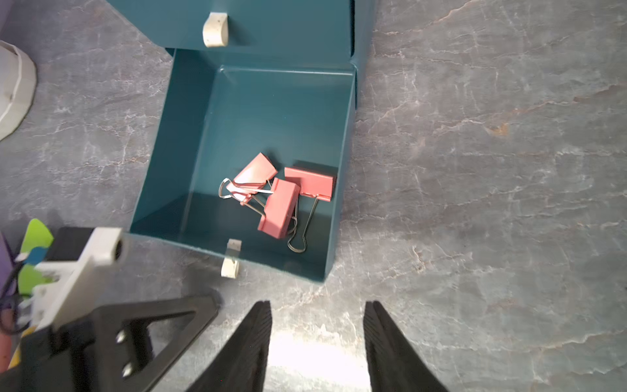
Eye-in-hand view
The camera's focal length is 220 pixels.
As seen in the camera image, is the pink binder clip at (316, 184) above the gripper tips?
Yes.

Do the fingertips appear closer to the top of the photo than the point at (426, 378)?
Yes.

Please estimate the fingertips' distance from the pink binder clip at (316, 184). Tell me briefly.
The separation between the fingertips and the pink binder clip at (316, 184) measures 139 mm.

